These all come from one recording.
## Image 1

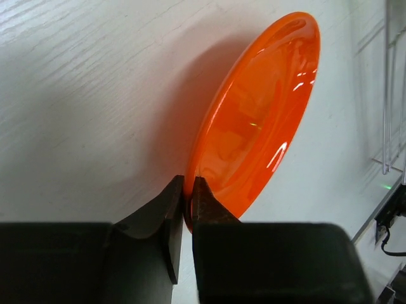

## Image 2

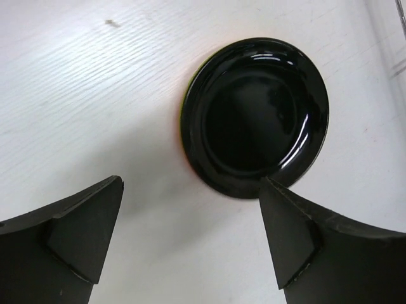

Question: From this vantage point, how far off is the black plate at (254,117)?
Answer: The black plate at (254,117) sits about 240 mm away.

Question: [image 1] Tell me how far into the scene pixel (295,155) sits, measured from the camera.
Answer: Estimated at 254 mm.

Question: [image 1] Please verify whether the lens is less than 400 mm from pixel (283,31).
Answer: Yep

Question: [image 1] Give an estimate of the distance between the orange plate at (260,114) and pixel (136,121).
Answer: approx 96 mm

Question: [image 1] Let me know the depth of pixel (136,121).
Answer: Estimated at 146 mm.

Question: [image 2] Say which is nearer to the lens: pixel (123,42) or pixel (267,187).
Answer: Pixel (267,187) is closer.

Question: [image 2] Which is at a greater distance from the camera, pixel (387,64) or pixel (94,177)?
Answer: That would be pixel (387,64).

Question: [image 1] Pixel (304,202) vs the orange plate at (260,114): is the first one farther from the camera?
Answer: Yep

